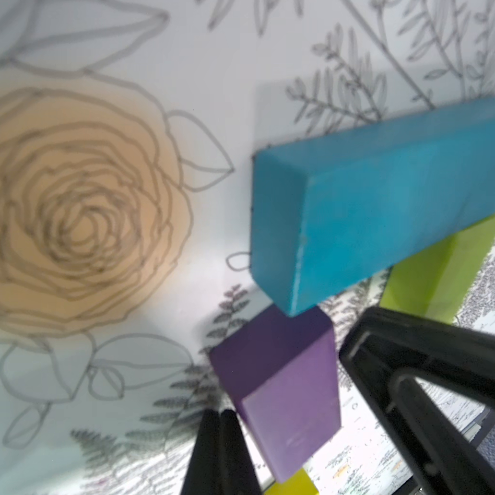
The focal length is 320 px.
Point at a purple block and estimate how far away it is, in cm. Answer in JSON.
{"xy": [275, 362], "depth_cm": 7.7}
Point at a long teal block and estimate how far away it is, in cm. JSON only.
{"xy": [368, 193], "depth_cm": 6.0}
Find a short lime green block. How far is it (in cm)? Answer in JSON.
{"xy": [431, 278], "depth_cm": 9.9}
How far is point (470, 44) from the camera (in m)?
0.079
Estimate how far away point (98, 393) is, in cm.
6.8
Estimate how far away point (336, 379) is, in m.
0.090
